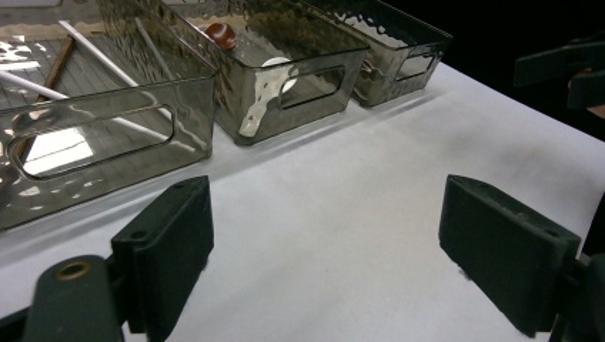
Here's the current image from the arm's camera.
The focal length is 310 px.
the spot at pixel (147,107) → the spot at pixel (183,30) length (cm)	11.8
the spot at pixel (14,237) → the spot at pixel (328,188) length (cm)	20.7
the spot at pixel (89,245) → the spot at pixel (572,278) length (cm)	21.8
far object the spot at pixel (572,278) vs the spot at pixel (89,245)	spot at pixel (89,245)
the spot at pixel (400,191) distance from viewpoint (cm)	27.9
